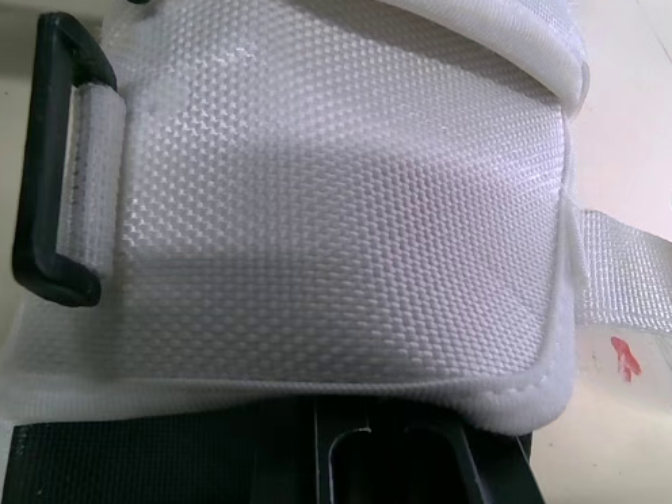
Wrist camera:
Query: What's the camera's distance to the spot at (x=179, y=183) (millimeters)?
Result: ~66 millimeters.
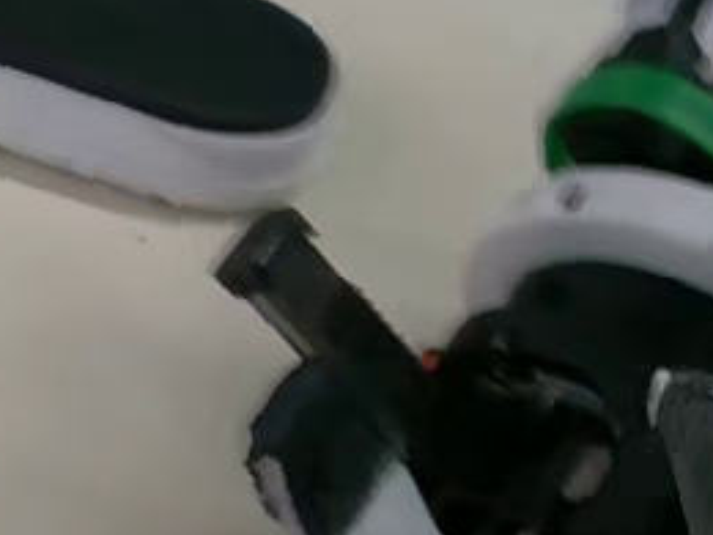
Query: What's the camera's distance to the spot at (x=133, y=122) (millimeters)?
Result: ~254 millimeters.
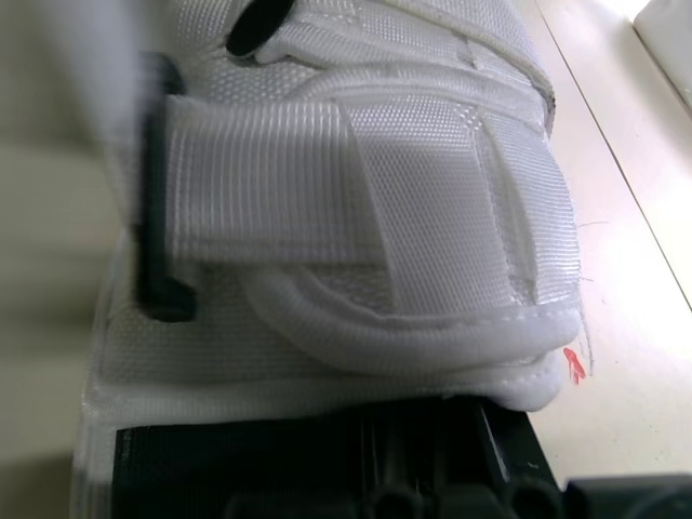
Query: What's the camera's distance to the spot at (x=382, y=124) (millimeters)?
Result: ~66 millimeters.
